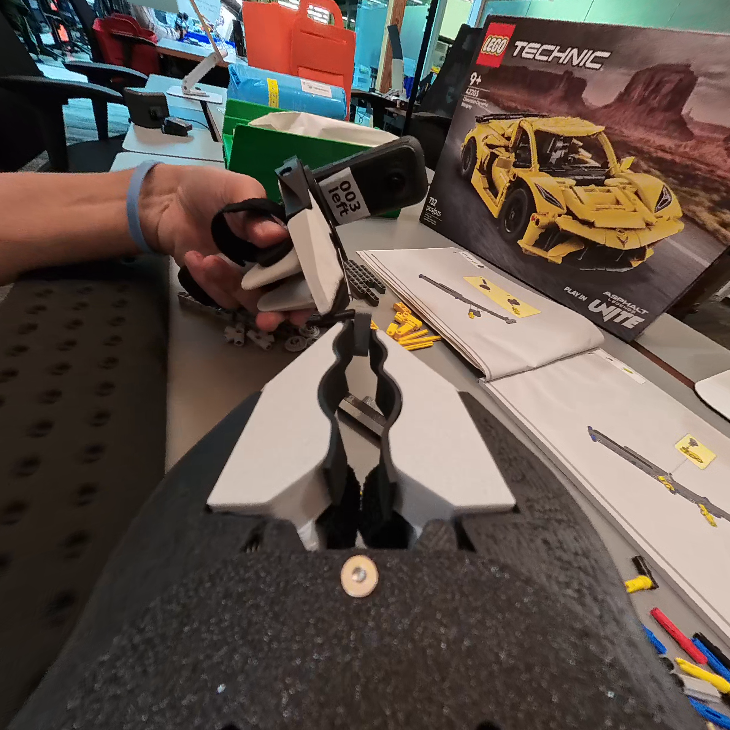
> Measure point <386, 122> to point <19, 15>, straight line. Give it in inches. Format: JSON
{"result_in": 119.5}
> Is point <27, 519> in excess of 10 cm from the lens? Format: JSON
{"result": true}
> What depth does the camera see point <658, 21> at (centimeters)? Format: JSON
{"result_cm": 298.8}
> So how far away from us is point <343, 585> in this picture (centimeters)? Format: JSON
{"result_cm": 4.9}
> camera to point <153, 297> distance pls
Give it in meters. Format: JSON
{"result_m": 0.249}
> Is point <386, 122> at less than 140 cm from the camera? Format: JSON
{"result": false}
